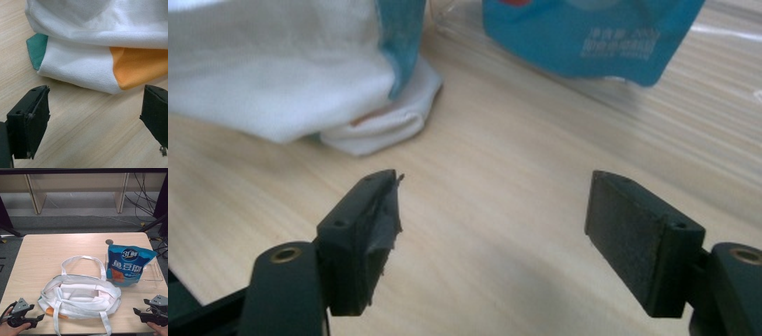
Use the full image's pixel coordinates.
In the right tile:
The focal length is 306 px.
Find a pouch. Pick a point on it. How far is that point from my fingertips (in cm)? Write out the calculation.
Where the fingertips would meet: at (488, 185), depth: about 11.2 cm
Pouch: at (588, 35), depth: about 16.1 cm
Ahead = object depth - fingertip depth = 16.1 - 11.2 = 4.9 cm
Right of the fingertips: about 5.7 cm
Down from the fingertips: about -7.7 cm
Total distance = sqrt(ahead^2 + right^2 + down^2) = sqrt(4.9^2 + 5.7^2 + (-7.7)^2) = 10.8 cm
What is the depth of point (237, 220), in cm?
15.6
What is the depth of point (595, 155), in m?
0.165
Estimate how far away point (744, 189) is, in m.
0.151
